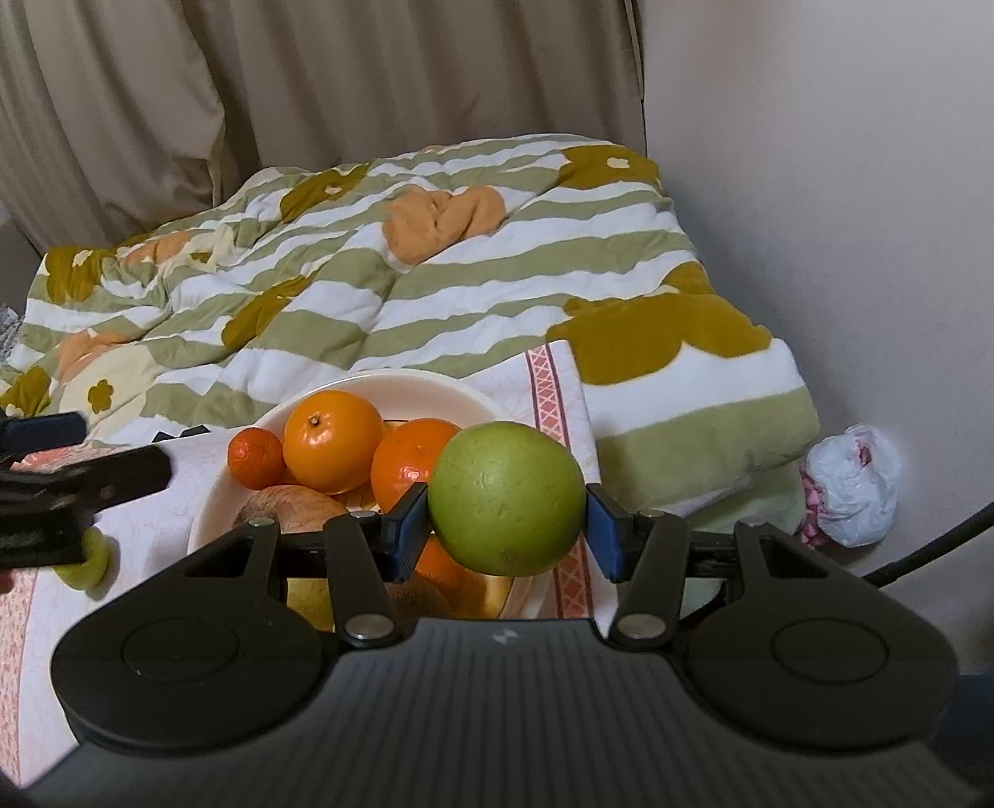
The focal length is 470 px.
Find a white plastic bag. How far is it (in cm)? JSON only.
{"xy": [854, 470], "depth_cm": 46.4}
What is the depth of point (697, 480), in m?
0.373
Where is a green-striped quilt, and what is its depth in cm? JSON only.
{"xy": [246, 304], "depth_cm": 71.1}
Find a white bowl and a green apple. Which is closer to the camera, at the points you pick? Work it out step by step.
White bowl: at (405, 394), depth ≈ 26.6 cm
Green apple: at (505, 492), depth ≈ 11.5 cm
Depths: 11.5 < 26.6
Answer: green apple
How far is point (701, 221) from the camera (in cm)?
90.6
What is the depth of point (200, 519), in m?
0.215
